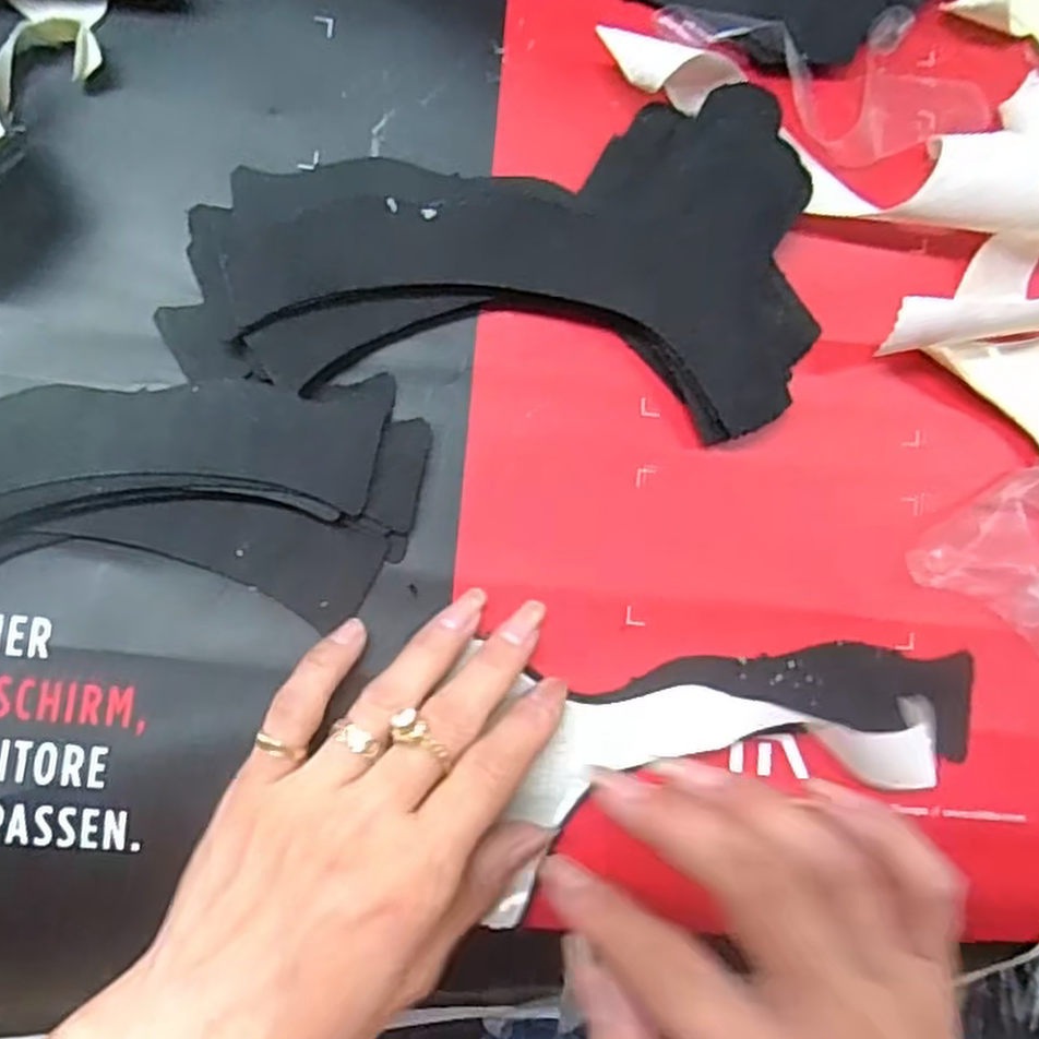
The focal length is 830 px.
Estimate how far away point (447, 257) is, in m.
0.265
